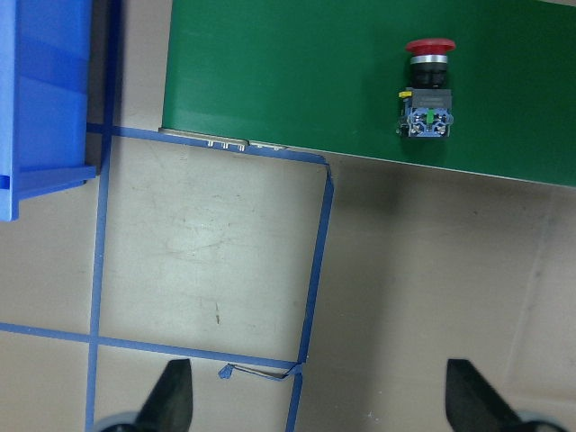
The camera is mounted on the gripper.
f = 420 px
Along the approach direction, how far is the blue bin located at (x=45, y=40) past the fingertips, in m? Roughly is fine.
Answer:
0.20 m
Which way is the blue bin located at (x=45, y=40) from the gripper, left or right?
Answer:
left
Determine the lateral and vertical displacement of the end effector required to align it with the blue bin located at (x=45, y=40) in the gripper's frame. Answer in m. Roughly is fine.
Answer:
left by 0.22 m, then up by 0.18 m
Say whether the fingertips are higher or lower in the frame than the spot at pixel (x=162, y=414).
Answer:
higher
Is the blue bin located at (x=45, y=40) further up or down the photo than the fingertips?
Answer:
up
